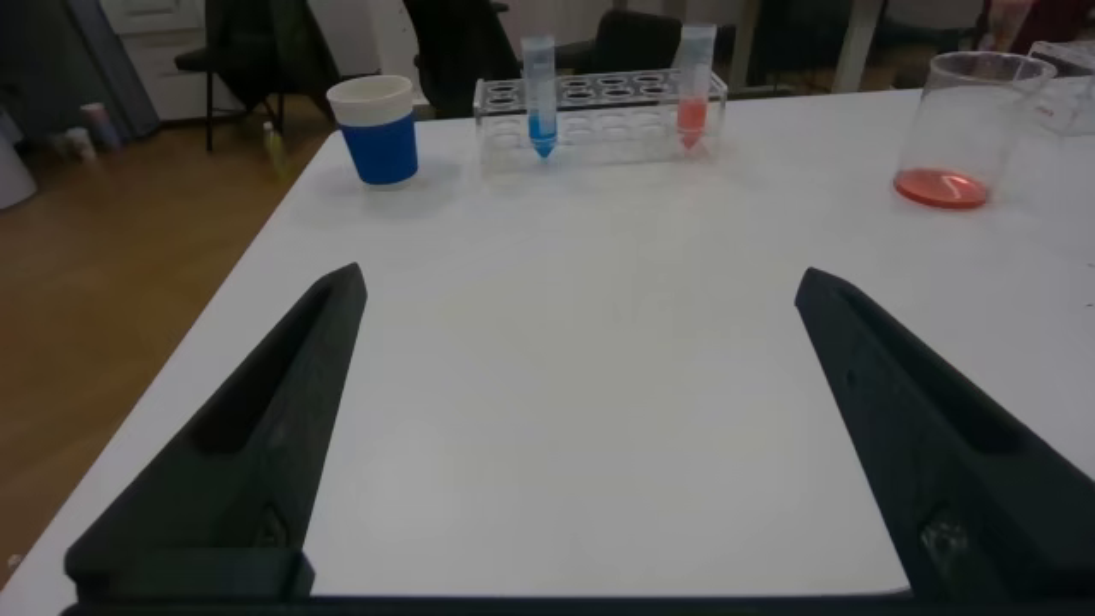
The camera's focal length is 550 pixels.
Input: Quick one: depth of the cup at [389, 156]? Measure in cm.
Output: about 52.0 centimetres
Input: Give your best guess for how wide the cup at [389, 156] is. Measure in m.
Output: about 0.065 metres
